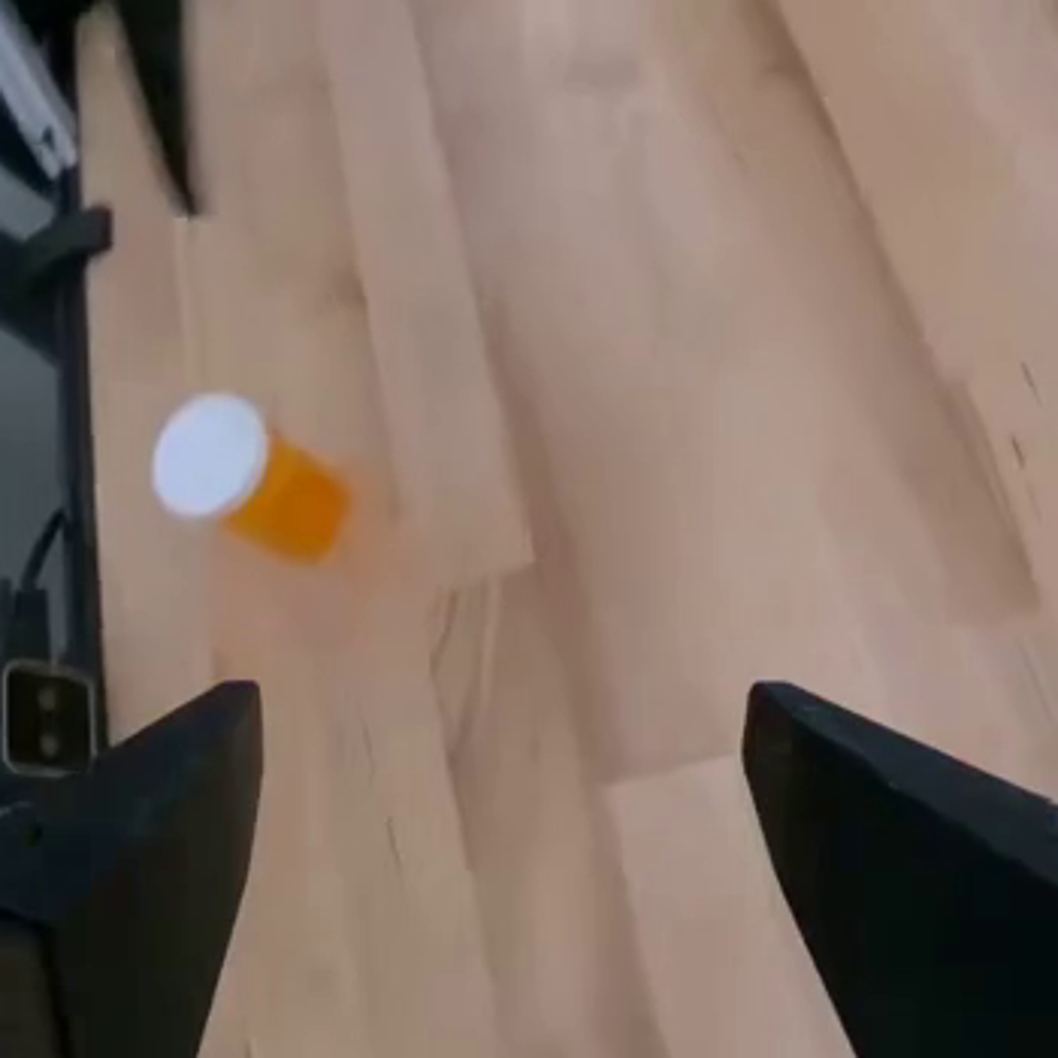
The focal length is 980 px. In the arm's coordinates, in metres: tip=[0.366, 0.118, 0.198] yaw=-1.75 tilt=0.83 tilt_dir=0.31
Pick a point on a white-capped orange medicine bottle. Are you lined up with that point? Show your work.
White-capped orange medicine bottle: at (237, 479)
Spot straight below the gripper: (789, 836)
Error right in the picture ≈ -0.152 m
Error up in the picture ≈ 0.116 m
Picture right, in the arm's axes = (cos(yaw), sin(yaw)) = (cos(-1.75), sin(-1.75)) = (-0.178, -0.984)
Picture up, in the arm's axes = (-sin(yaw), cos(yaw)) = (0.984, -0.178)
Move = error right × picture right + error up × picture up = -0.152 × (-0.178, -0.984) + 0.116 × (0.984, -0.178) = (0.141, 0.129) m
Goal = tip + move = (0.366, 0.118) + (0.141, 0.129) = (0.507, 0.247) m
Length of the move = √(0.141² + 0.129²) = 0.191 m
Lined up (within 0.02 m)? 0.191 ≥ 0.02, so no
